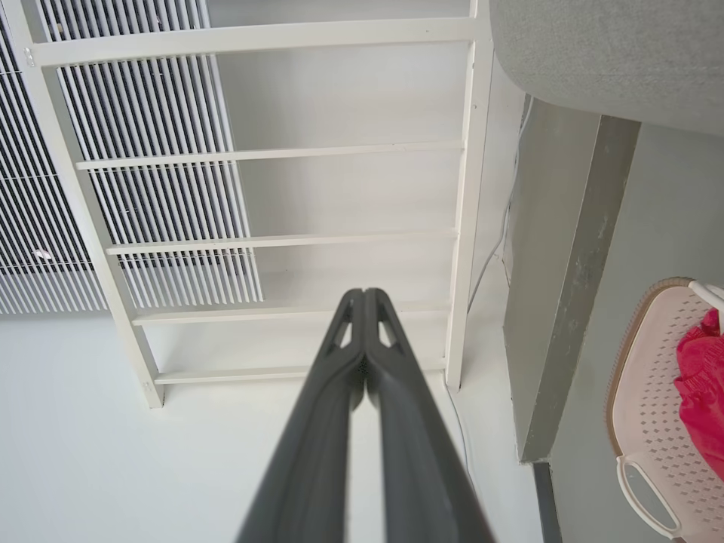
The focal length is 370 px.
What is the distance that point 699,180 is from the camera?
20.08 inches

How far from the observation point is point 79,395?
1.026 metres

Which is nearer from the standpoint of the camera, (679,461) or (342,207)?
(679,461)

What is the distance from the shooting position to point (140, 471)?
0.962 meters

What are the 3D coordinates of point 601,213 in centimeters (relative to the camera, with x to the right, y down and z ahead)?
(44.4, -10.8, 68.4)

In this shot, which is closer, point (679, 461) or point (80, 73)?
point (679, 461)

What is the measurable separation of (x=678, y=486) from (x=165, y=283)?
103.8cm

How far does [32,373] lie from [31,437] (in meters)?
0.181

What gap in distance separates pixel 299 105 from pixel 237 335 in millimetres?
660

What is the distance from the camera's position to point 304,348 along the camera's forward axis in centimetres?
107.4

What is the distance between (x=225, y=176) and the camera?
802mm

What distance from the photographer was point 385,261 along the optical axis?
112.5 cm

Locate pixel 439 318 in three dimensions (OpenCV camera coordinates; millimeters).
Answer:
(229, 139, 1090)

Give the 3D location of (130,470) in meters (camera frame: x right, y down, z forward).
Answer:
(-0.620, 0.536, 0.964)

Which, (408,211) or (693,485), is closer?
(693,485)

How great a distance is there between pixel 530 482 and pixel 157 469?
99.7 cm

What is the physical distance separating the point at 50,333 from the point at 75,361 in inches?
5.06

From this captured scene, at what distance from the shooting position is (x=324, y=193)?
1.037 meters

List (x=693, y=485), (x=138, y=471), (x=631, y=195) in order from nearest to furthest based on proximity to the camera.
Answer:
(x=693, y=485)
(x=631, y=195)
(x=138, y=471)

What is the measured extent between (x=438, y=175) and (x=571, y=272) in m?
0.434

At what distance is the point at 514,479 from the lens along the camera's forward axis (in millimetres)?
985

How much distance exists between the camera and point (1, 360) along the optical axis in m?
1.050

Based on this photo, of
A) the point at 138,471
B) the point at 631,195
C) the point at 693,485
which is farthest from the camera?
the point at 138,471
